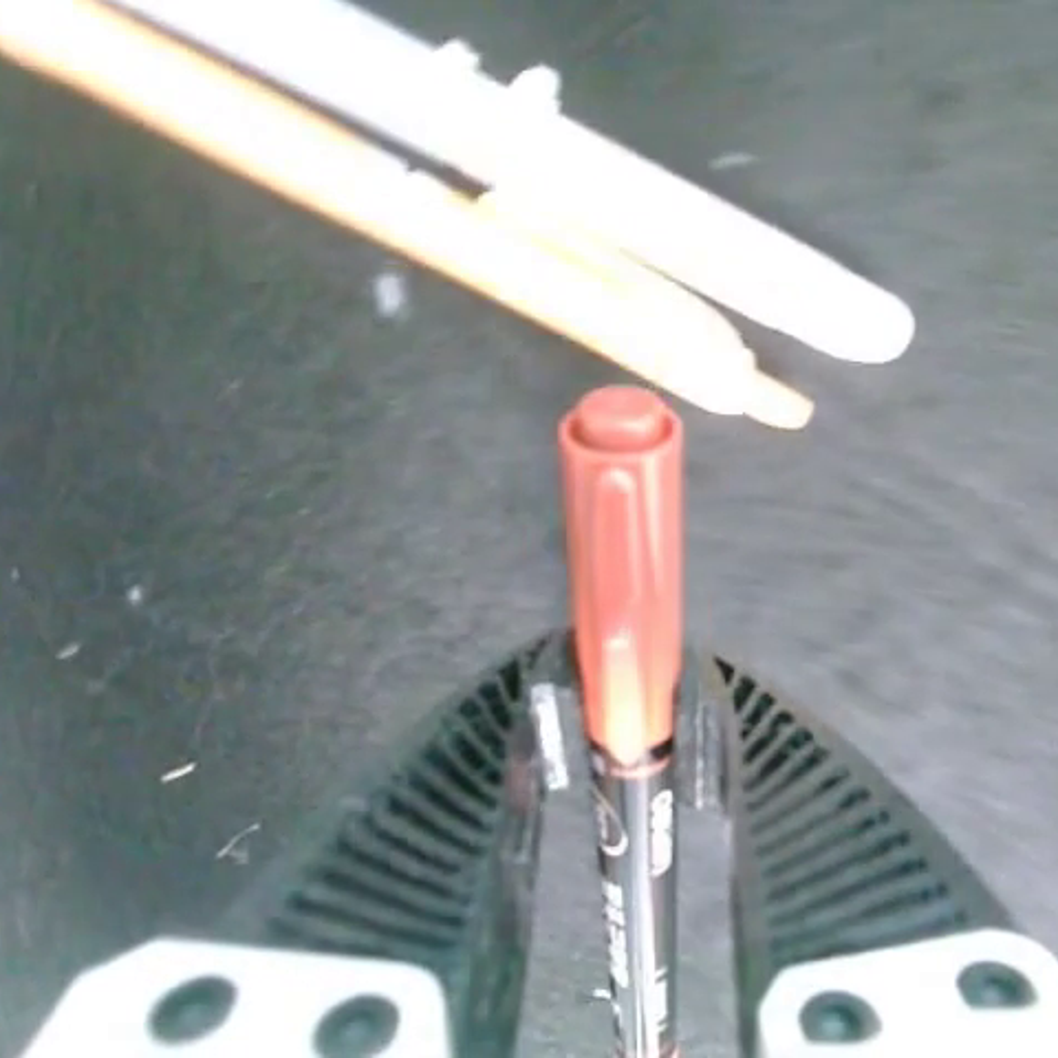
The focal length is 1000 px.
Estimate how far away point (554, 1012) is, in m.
0.217
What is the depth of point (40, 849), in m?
0.203
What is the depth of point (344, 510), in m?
0.189
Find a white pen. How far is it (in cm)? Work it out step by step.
Location: (424, 98)
Opposite edges: (499, 188), (555, 75)
Apparent span = √((555 - 499)² + (188 - 75)²) = 126 px
Physical span ≈ 2.2 cm
Distance = focal length · physical span / apparent span = 1000 · 2.2 / 126 = 17.5 cm
